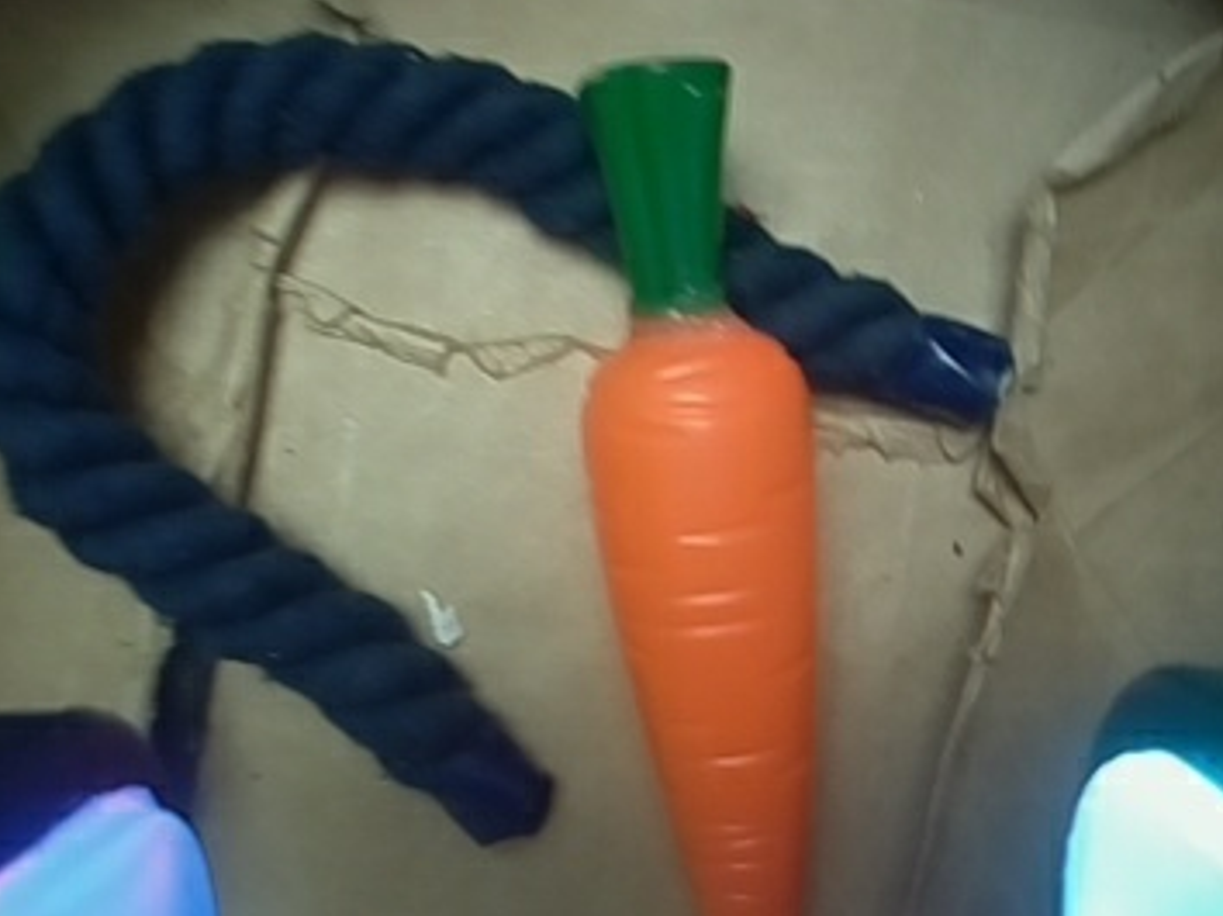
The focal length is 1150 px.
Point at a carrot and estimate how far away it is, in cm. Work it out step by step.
Location: (699, 406)
Edges: (699, 63), (699, 910)
Apparent size = 910 - 63 = 847 px
True size ≈ 10.4 cm
Depth = focal length * true size / apparent size = 1150 * 10.4 / 847 = 14.1 cm
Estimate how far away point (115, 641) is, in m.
0.155
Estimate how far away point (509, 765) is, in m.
0.149
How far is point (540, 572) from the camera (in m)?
0.158
